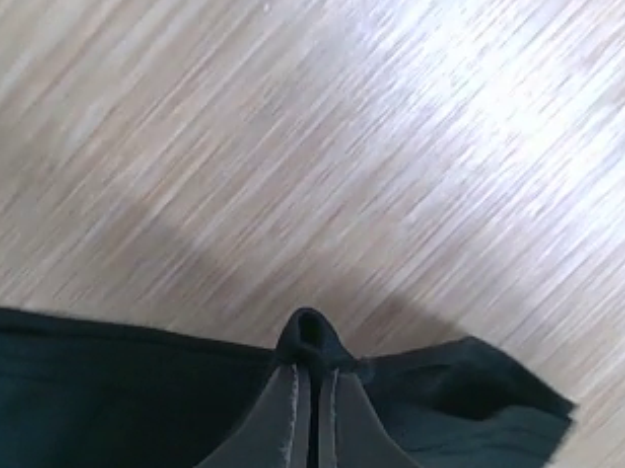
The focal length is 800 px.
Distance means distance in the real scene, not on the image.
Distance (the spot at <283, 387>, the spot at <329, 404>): 1.2 cm
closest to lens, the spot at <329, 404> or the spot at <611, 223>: the spot at <329, 404>
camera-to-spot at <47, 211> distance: 23.4 cm
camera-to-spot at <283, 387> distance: 13.2 cm
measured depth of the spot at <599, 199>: 25.5 cm
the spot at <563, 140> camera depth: 24.9 cm
